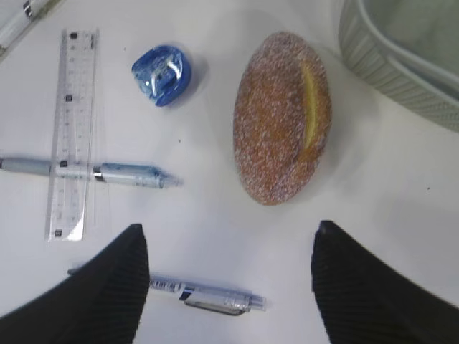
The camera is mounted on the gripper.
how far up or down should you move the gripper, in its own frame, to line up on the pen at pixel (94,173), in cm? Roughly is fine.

down 5 cm

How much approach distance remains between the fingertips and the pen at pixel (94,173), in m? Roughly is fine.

around 0.14 m

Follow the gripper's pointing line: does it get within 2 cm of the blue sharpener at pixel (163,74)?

no

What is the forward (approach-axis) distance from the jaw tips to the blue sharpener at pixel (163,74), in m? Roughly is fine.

around 0.16 m

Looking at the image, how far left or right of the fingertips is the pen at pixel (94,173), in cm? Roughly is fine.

left 10 cm

